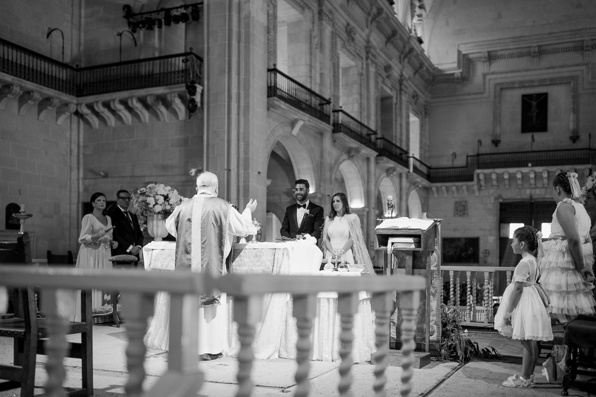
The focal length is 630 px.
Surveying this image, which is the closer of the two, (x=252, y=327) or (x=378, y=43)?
(x=252, y=327)

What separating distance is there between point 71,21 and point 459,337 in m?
10.9

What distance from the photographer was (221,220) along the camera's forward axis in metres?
5.70

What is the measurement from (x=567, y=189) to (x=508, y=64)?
23445mm

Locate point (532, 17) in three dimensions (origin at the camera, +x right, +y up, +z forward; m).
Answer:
(9.85, 7.62, 26.30)

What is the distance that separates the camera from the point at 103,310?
7863 mm

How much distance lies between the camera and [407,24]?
2531cm

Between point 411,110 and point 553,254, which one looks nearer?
point 553,254

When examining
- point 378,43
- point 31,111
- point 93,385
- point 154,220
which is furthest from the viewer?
point 378,43

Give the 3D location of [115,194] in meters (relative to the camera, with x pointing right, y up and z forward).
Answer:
(-3.81, 0.09, 13.03)

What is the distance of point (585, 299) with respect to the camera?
464 centimetres

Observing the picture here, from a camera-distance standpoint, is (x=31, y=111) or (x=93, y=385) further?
(x=31, y=111)

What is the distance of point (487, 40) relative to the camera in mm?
26578

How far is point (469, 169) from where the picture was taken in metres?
26.5

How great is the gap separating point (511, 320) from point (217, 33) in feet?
29.7

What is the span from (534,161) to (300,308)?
25.3 metres

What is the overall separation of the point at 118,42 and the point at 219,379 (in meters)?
10.6

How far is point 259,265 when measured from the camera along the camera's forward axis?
19.3 ft

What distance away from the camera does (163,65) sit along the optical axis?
13.0 m

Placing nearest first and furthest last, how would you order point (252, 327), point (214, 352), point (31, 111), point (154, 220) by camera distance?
point (252, 327), point (214, 352), point (154, 220), point (31, 111)

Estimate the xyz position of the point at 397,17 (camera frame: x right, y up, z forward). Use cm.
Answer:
(356, 651, 2248)

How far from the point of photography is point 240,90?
39.9 feet

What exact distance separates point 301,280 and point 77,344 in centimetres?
263
